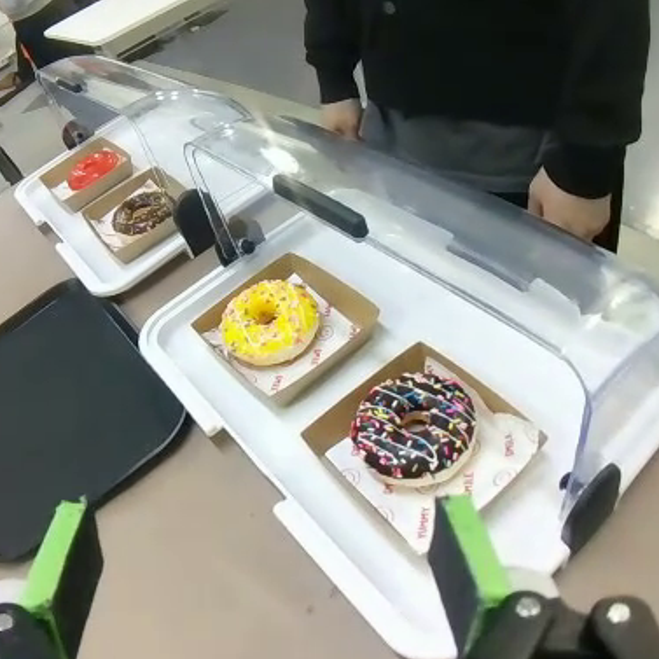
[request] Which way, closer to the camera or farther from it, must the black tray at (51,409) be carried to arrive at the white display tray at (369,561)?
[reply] Closer
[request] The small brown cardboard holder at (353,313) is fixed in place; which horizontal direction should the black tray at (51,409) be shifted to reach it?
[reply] Right
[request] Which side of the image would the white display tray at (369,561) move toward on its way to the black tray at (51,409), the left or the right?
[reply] Left
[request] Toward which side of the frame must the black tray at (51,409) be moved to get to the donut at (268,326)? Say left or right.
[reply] Right
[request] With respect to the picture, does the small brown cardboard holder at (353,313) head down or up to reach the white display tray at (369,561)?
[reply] Down
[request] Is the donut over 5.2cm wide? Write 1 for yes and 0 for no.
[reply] 1
